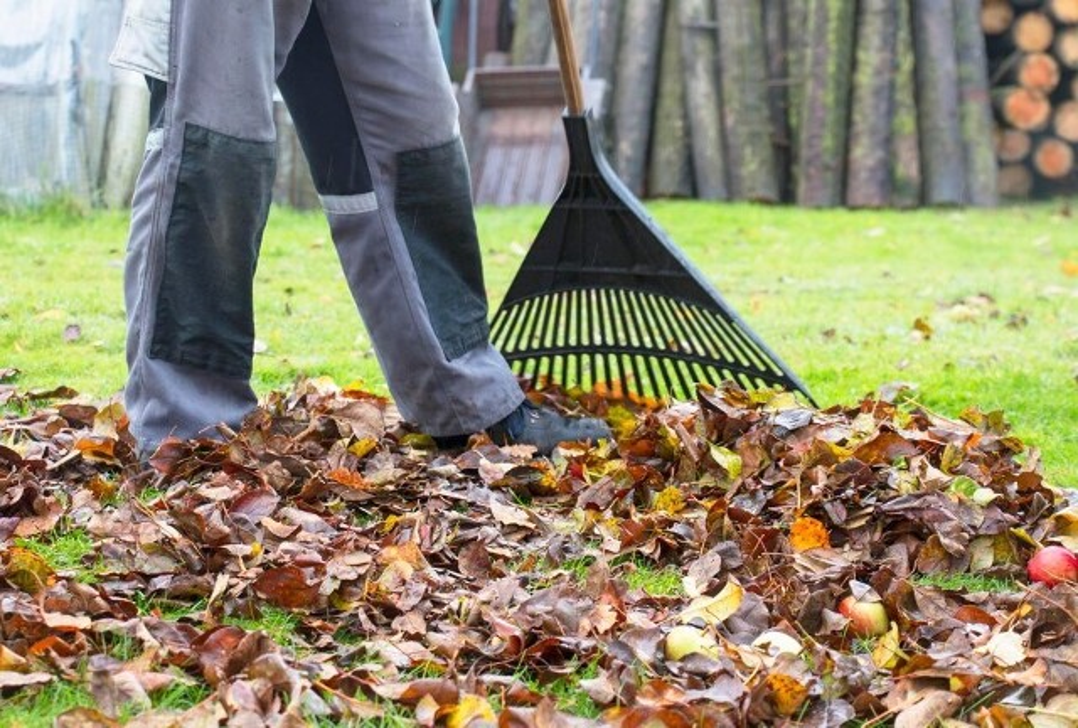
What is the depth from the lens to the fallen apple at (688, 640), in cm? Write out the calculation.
Opposite edges: (664, 648), (718, 644)
Actual size across the view ≈ 7.5 cm
Size in the image = √((718 − 664)² + (648 − 644)²) = 54 px
Focal length ≈ 1540 px
Distance = focal length × actual size / size in the image = 1540 × 7.5 / 54 = 213.9 cm
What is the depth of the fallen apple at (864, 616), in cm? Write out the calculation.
Opposite edges: (839, 612), (887, 613)
Actual size across the view ≈ 7.2 cm
Size in the image = √((887 − 839)² + (613 − 612)²) = 48 px
Distance = focal length × actual size / size in the image = 1540 × 7.2 / 48 = 231.0 cm
